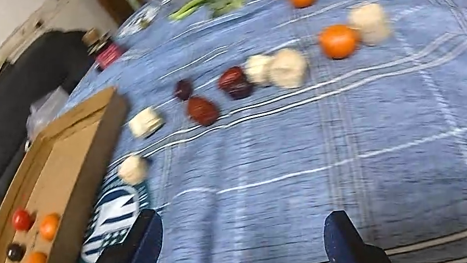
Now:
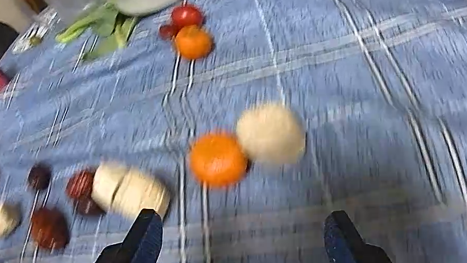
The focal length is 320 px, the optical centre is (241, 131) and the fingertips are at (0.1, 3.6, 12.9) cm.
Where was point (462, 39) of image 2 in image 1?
out of view
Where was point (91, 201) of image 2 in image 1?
[242, 82]
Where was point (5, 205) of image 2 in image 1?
[150, 111]
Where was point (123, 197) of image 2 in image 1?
[272, 70]
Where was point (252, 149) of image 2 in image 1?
[361, 30]
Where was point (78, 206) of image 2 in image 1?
[229, 90]
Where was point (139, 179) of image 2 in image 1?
[285, 56]
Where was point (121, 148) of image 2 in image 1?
[261, 52]
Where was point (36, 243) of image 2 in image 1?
[192, 119]
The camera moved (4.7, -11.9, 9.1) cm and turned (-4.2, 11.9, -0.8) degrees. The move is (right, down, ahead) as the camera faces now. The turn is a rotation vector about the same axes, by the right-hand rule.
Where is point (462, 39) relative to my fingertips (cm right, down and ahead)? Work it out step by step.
In image 1: out of view, so can't triangulate
Depth by eye ≈ 19.4 cm
Right of the camera ≈ 16.9 cm
Down from the camera ≈ -7.0 cm
From the fingertips = (right, down, depth) - fingertips = (16.9, -7.0, 19.4) - (0.1, 3.6, 12.9) = (16.8, -10.6, 6.5) cm
Between the fingers? no
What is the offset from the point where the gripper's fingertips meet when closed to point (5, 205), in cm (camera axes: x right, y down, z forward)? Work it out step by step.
In image 1: (150, 111)
Lens distortion: too large to triangulate
Depth by eye ≈ 22.7 cm
Right of the camera ≈ -21.5 cm
Down from the camera ≈ 6.7 cm
From the fingertips = (right, down, depth) - fingertips = (-21.5, 6.7, 22.7) - (0.1, 3.6, 12.9) = (-21.6, 3.1, 9.8) cm
Between the fingers? no
